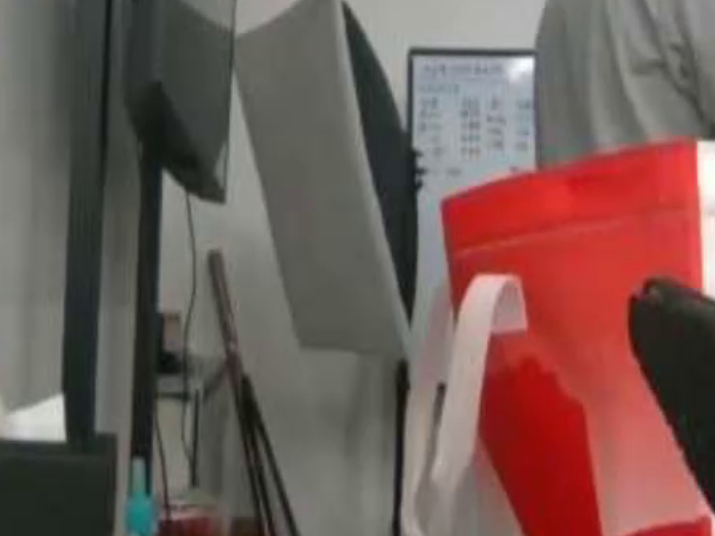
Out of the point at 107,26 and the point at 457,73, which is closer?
the point at 107,26

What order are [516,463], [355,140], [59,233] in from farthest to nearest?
[355,140]
[59,233]
[516,463]

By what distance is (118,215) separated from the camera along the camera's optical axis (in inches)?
58.92

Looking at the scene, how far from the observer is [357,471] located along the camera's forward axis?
303.9cm

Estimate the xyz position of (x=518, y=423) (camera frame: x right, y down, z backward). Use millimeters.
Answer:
(83, 62, -423)

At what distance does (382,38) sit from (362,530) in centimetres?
142.3

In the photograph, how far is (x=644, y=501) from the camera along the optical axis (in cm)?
37.1

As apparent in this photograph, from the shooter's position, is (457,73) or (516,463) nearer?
(516,463)

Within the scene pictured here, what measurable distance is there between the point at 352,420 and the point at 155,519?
1737 millimetres

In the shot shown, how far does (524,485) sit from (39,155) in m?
0.86

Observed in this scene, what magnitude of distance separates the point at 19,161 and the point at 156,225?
54.0 centimetres

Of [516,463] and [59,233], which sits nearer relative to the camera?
[516,463]

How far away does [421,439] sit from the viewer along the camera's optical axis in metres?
0.52

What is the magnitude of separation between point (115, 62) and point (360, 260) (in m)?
0.85

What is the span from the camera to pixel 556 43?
4.300 feet

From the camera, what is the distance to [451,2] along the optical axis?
10.066 ft

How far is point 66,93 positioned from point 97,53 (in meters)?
0.18

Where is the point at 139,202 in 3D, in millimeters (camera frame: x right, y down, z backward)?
(-467, -105, -1640)

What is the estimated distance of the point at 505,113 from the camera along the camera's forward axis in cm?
273.9

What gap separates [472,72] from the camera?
8.967ft

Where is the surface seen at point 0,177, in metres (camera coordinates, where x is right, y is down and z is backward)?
(-0.445, -0.086, -0.931)

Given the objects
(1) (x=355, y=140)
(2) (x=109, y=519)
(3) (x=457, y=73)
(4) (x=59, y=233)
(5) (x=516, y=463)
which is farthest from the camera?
(3) (x=457, y=73)

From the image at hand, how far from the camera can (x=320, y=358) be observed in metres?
3.05
